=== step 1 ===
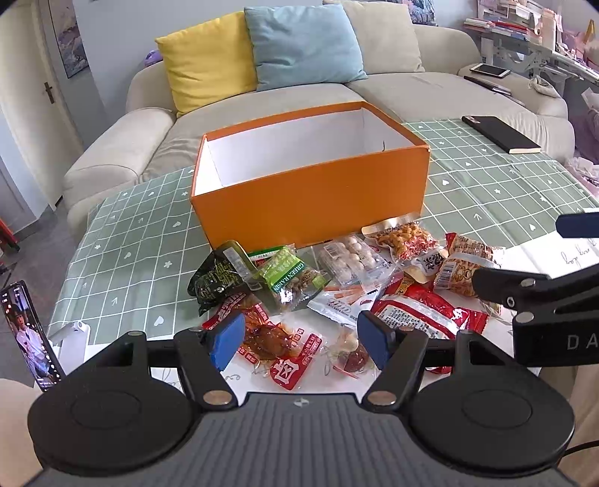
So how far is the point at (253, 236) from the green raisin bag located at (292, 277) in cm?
7.8 cm

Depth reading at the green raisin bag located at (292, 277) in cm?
29.8 cm

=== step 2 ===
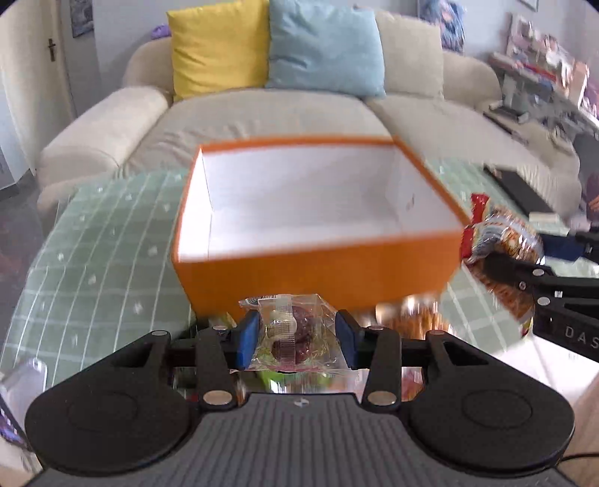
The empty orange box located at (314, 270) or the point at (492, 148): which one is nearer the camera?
The empty orange box located at (314, 270)

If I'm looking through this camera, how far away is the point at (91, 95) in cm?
156.5 cm

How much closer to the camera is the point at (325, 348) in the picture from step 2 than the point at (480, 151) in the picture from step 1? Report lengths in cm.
36.8 cm

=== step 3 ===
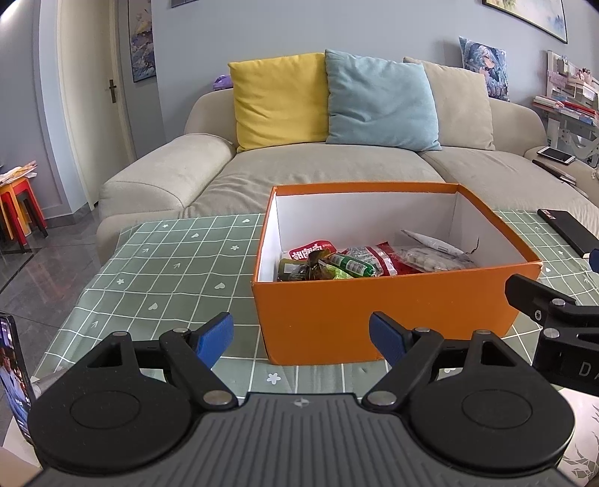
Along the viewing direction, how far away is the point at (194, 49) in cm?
110.6 cm

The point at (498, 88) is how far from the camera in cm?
104.7 cm

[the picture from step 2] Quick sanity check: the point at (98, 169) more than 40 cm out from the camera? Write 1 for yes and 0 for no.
1

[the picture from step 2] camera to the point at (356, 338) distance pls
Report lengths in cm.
10.5 cm

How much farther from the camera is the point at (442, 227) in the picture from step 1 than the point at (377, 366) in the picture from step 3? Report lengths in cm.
9.5 cm

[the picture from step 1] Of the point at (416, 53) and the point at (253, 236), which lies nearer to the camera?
The point at (253, 236)

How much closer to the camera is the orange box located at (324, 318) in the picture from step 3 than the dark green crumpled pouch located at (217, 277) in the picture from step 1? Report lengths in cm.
8.4 cm

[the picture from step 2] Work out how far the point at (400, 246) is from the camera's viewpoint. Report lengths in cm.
23.4 cm

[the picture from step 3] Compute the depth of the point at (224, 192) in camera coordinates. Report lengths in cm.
68.8 cm

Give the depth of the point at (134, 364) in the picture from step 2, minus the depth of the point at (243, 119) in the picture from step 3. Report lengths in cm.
-94.9 cm

